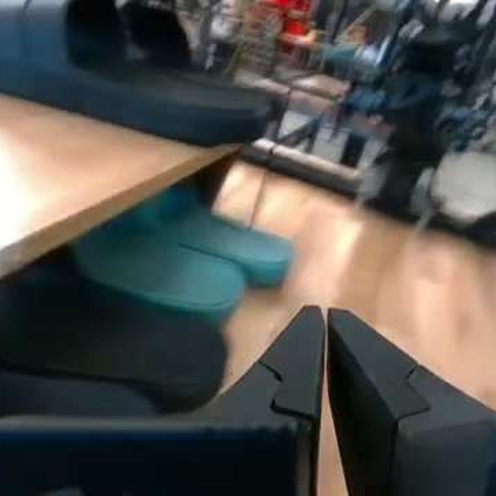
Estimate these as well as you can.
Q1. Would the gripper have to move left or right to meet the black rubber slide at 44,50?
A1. Left.

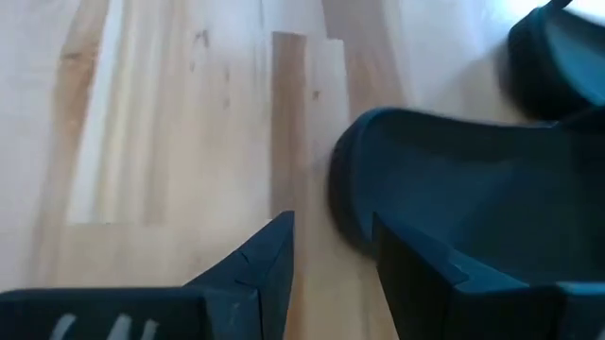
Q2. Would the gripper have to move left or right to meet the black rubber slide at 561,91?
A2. Right.

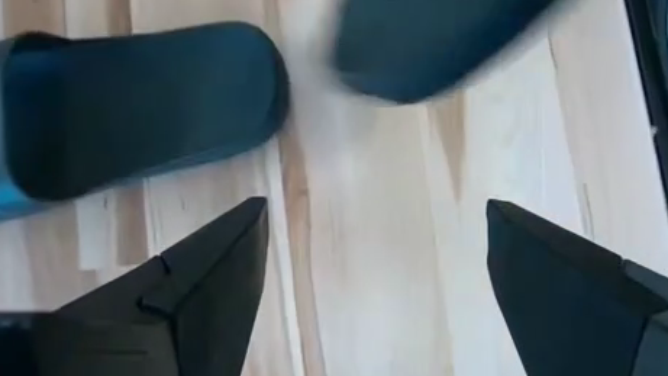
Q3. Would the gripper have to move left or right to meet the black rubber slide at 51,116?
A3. Left.

